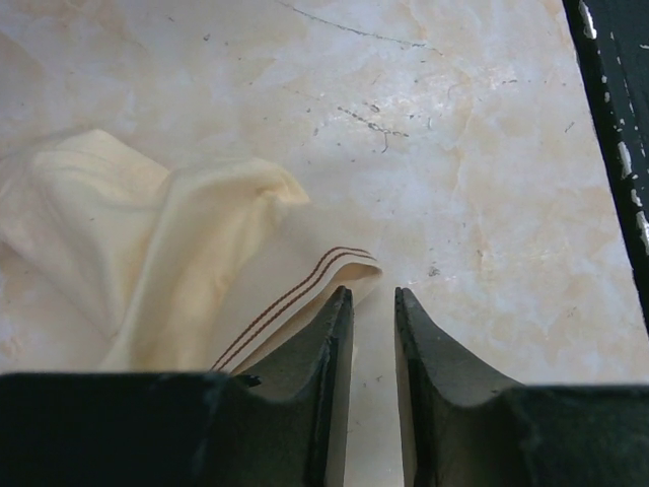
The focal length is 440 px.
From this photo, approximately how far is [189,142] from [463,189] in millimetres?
118

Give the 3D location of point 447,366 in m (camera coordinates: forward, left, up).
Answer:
(0.081, -0.024, -0.023)

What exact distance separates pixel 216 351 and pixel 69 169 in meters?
0.092

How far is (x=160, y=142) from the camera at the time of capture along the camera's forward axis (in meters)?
0.192

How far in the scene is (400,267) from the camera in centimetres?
18.3

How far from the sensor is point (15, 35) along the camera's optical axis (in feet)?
0.650

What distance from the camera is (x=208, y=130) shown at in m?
0.191

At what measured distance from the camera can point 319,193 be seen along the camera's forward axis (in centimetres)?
18.7

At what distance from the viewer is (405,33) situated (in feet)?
0.613

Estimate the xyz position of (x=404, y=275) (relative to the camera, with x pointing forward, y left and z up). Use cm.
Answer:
(18.3, -3.4, -1.3)

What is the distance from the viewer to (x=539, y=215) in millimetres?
180

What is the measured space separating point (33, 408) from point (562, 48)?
0.712ft

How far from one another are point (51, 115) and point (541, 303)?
0.729 ft

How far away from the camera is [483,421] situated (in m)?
0.042

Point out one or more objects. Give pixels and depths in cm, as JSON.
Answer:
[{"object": "table", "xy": [504, 152], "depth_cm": 18.2}, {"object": "underwear", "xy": [139, 245], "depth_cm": 18.0}]
